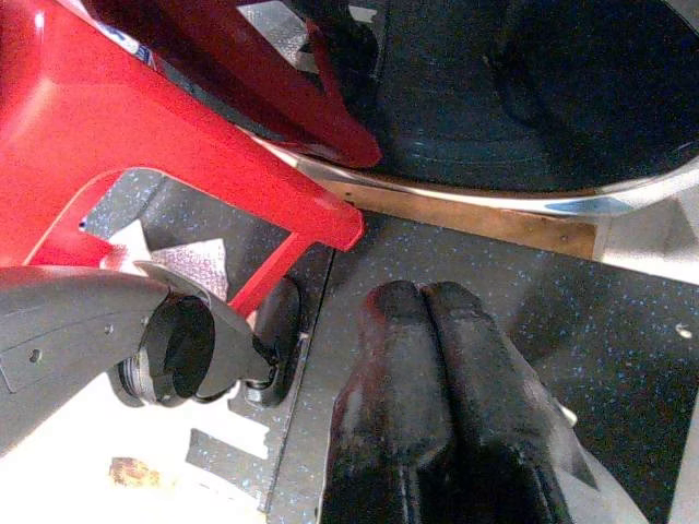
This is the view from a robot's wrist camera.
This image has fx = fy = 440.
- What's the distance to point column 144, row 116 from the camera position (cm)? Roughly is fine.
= 28
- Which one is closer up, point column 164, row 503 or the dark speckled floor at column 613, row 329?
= dark speckled floor at column 613, row 329
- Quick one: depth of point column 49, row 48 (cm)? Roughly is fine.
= 23
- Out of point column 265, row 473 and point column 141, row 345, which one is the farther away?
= point column 265, row 473
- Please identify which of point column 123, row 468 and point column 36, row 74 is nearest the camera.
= point column 36, row 74
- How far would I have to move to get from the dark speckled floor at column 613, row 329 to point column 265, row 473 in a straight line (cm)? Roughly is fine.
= 54
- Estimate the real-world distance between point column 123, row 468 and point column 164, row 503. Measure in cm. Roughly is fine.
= 9
